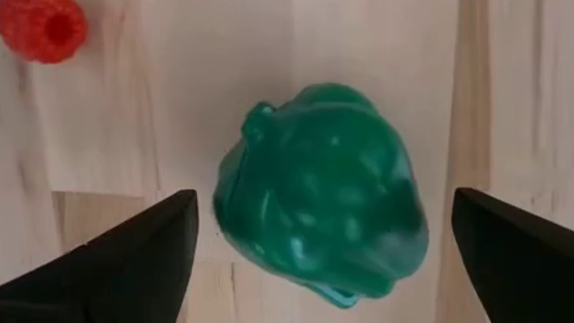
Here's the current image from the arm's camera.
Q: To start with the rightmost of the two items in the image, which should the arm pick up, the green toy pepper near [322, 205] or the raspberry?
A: the green toy pepper
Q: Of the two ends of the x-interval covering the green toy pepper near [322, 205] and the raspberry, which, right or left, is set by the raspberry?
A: left
